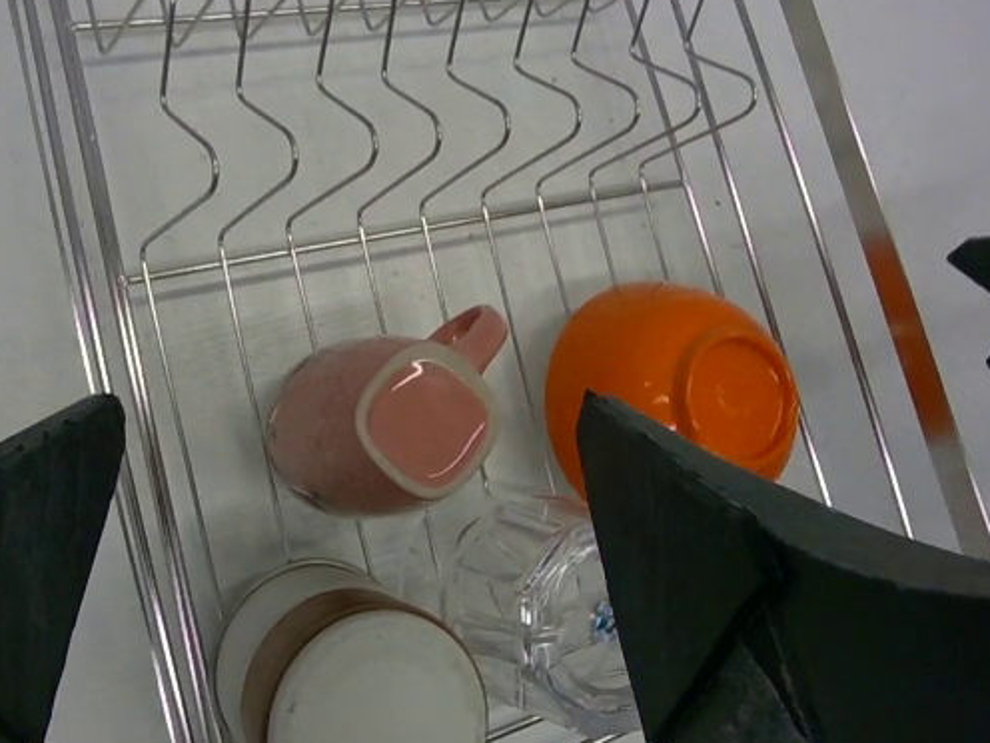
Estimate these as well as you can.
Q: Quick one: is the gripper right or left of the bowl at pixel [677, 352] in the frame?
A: left
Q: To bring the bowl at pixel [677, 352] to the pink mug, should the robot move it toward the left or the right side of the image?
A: left
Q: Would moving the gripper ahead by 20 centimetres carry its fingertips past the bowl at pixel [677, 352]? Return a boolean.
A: true
